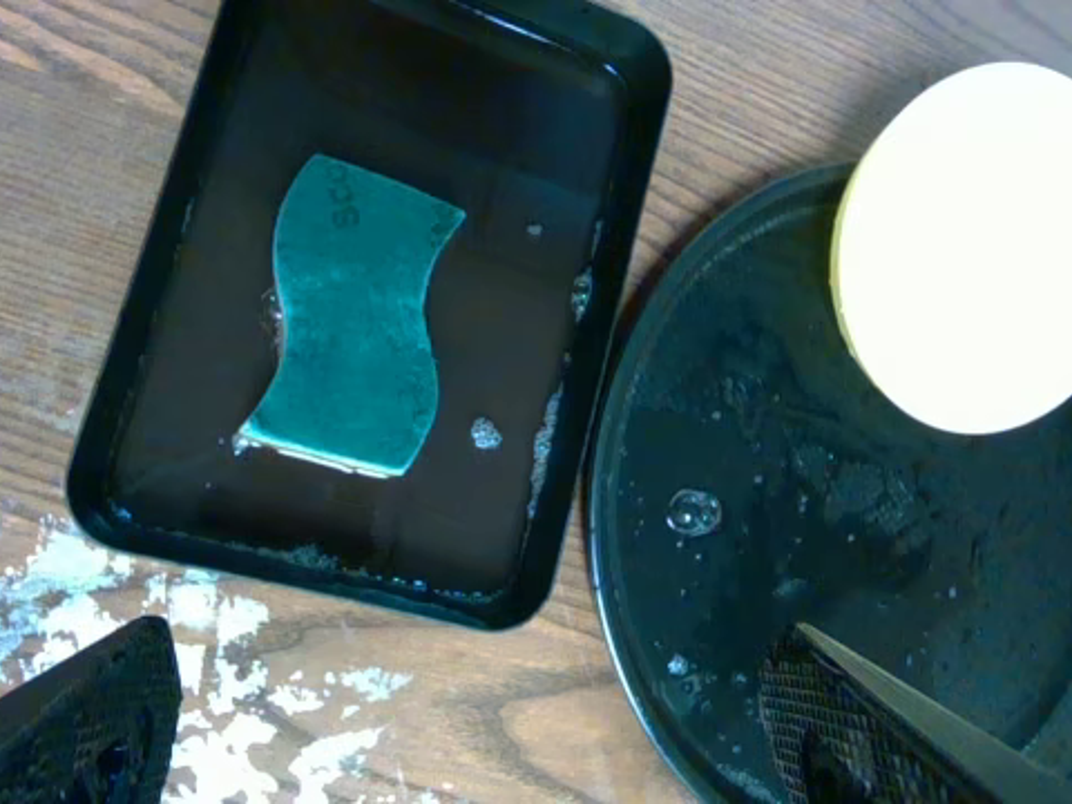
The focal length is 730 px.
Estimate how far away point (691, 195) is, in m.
0.368
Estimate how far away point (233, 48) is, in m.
0.298
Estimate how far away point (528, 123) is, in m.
0.339
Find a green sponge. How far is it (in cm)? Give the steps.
Location: (349, 318)
Edges: (328, 465), (382, 177)
Apparent size = √((382 − 328)² + (465 − 177)²) = 293 px
Actual size ≈ 12.3 cm
Depth = focal length × actual size / apparent size = 730 × 12.3 / 293 = 30.6 cm
